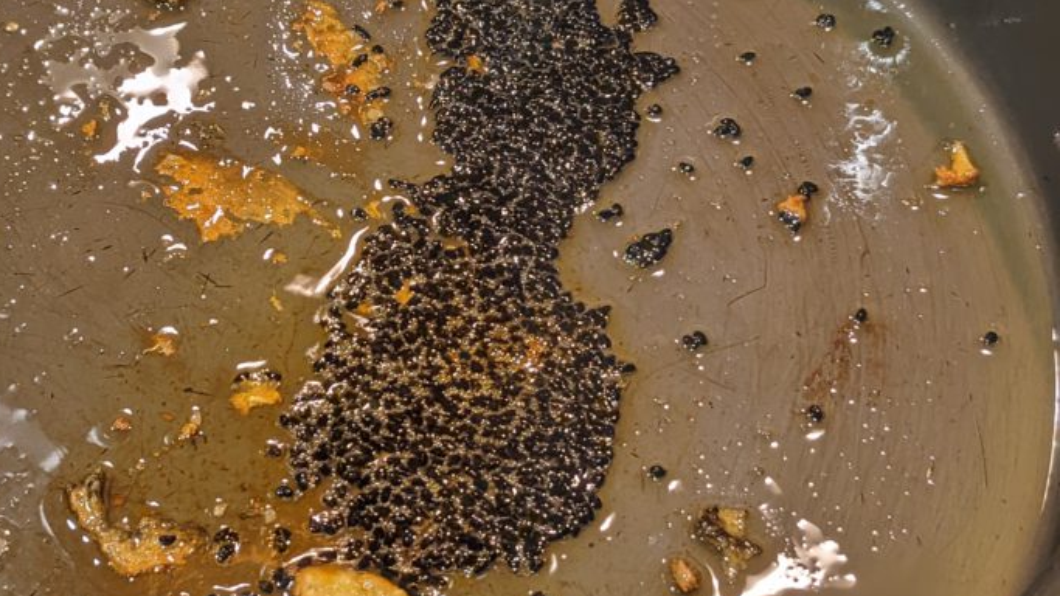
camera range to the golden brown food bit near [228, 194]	32.7 cm
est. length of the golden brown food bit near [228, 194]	2.7 cm
